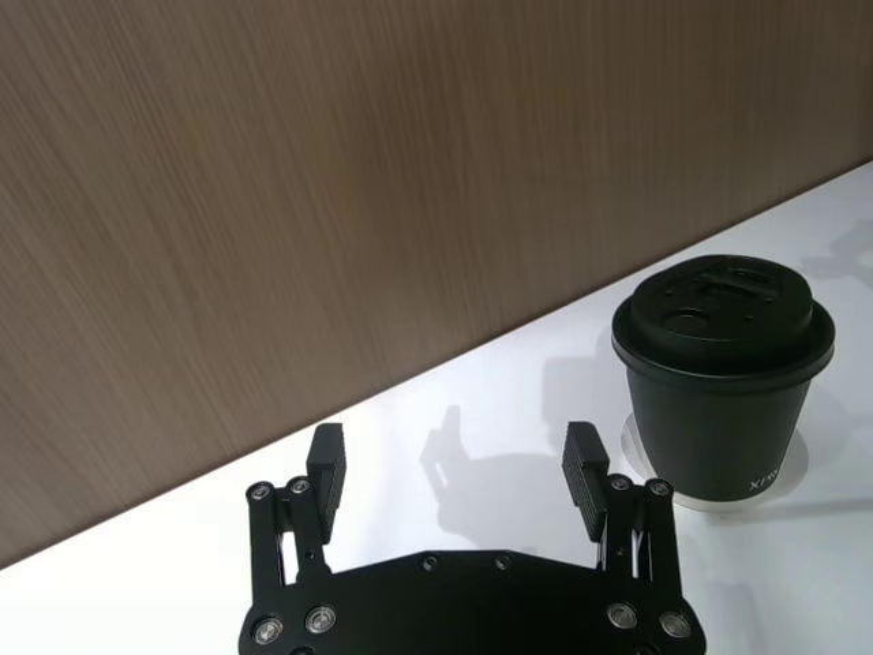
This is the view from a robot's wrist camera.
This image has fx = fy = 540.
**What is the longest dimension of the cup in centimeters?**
11.5

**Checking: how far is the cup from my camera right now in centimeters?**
20.5

